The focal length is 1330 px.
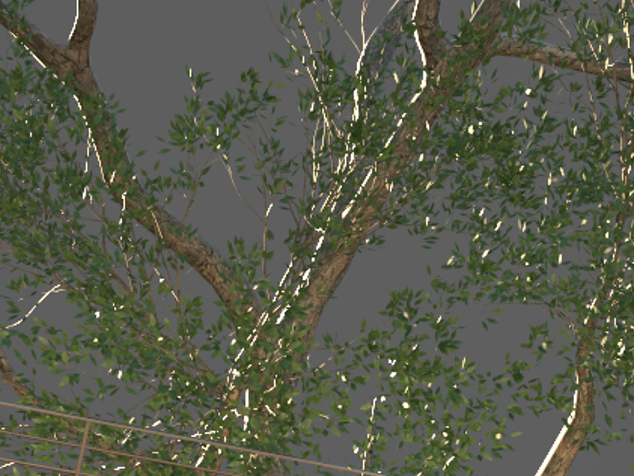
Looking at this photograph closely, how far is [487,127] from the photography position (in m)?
7.71

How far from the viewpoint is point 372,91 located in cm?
1402

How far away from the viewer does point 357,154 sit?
705 centimetres

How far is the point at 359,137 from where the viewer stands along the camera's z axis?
716 cm

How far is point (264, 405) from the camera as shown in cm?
764

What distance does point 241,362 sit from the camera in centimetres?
704

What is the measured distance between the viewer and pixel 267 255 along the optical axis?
8486 millimetres

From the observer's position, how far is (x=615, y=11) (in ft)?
24.7
